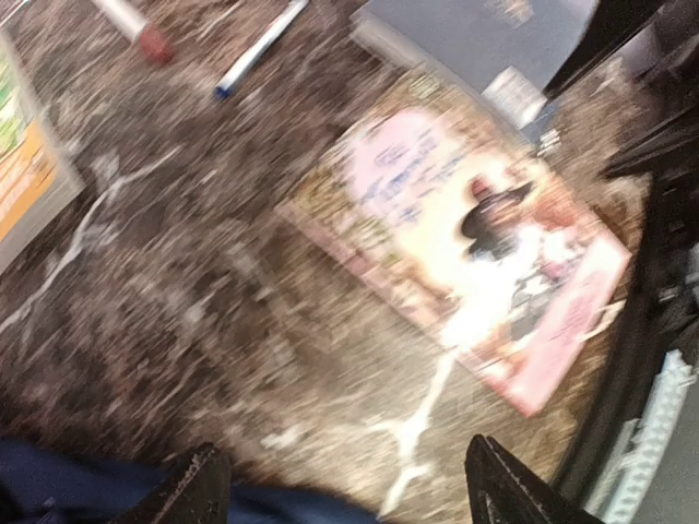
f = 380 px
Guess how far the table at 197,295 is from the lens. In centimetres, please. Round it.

19 cm

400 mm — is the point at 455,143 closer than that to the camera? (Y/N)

Y

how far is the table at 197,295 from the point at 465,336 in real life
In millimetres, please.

148 mm

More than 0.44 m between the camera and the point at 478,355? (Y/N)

N

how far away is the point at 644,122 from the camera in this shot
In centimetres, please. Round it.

28 cm

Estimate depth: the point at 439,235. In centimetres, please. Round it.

20 cm

